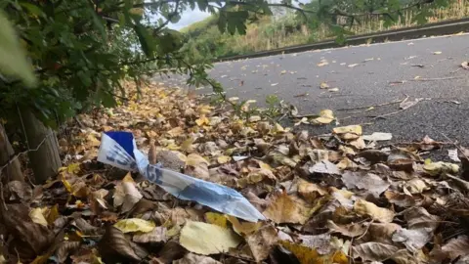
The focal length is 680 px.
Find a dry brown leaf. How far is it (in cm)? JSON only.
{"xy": [365, 182], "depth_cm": 100.3}
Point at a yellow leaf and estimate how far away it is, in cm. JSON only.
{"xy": [207, 239], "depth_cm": 81.6}
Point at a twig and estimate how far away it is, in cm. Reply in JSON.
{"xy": [374, 105], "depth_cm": 162.6}
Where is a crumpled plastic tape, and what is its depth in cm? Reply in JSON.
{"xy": [174, 180], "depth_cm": 96.9}
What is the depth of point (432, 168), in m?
1.033
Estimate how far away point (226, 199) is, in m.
0.917
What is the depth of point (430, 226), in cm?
84.7
